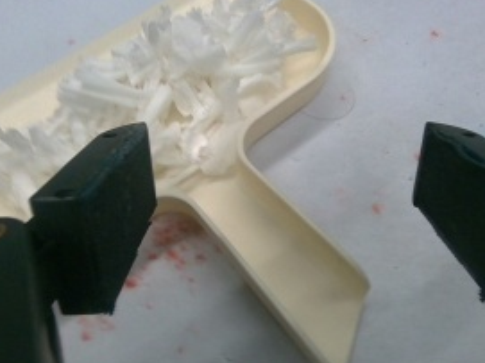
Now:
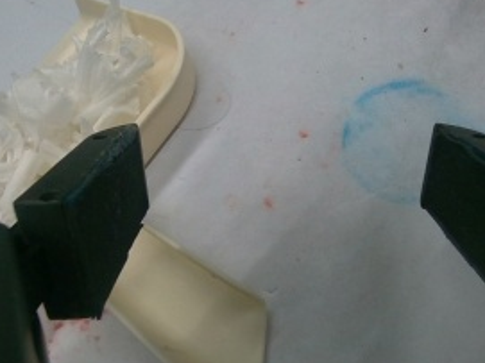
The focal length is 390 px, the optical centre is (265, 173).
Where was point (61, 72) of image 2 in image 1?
[217, 23]
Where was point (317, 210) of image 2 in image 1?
[421, 229]
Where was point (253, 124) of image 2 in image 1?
[372, 132]
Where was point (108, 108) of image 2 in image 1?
[258, 73]
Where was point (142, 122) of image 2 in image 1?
[286, 97]
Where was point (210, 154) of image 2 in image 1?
[327, 146]
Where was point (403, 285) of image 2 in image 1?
out of view
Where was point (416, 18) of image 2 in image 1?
out of view
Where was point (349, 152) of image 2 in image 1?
hidden
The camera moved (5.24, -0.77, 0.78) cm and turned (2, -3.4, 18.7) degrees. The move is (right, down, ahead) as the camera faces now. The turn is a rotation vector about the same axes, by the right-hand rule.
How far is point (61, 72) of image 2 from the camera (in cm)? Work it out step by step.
Match in image 1: (217, 23)
Lens distortion: small
Without the rotation = (217, 23) rotated by (-2, 3.4, -18.7) degrees = (198, 58)
Parallax in x = 198 - 61 = 137 px
Pixels from centre = 198 - 265 = -67 px
Depth = (focal length × move right - pixels from centre × move ahead) / parallax = (390 × 5.24 - (-67) × 0.78) / 137 = (2043.6 - (-52.26)) / 137 = 2095.86 / 137 = 15.3 cm
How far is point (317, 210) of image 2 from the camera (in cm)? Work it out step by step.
Match in image 1: (421, 229)
Lens distortion: small
Without the rotation = (421, 229) rotated by (-2, 3.4, -18.7) degrees = (461, 186)
Parallax in x = 461 - 317 = 144 px
Pixels from centre = 461 - 265 = 196 px
Depth = (focal length × move right - pixels from centre × move ahead) / parallax = (390 × 5.24 - 196 × 0.78) / 144 = (2043.6 - 152.88) / 144 = 1890.72 / 144 = 13.1 cm
